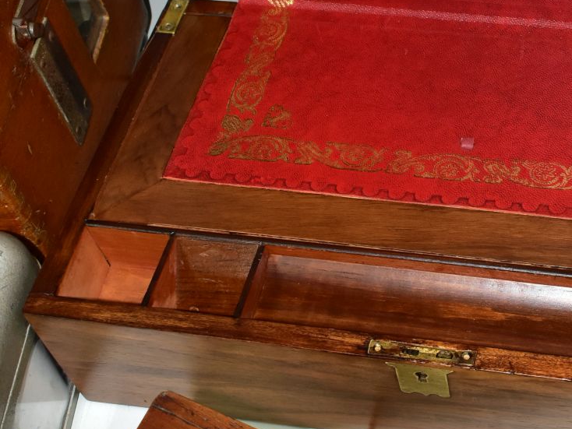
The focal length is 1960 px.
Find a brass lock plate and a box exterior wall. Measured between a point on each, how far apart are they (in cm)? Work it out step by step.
Brass lock plate: at (422, 365), depth: about 88.4 cm
Box exterior wall: at (467, 410), depth: about 92.4 cm
Difference across the image: about 3.2 cm
Depth difference = 92.4 - 88.4 = 4.0 cm
Distance = sqrt(difference across the image^2 + depth difference^2) = sqrt(3.2^2 + 4.0^2) = 5.1 cm
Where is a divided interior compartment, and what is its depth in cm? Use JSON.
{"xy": [452, 304], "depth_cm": 95.2}
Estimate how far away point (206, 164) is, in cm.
96.4
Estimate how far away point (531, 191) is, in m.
0.942
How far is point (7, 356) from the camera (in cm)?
90.8
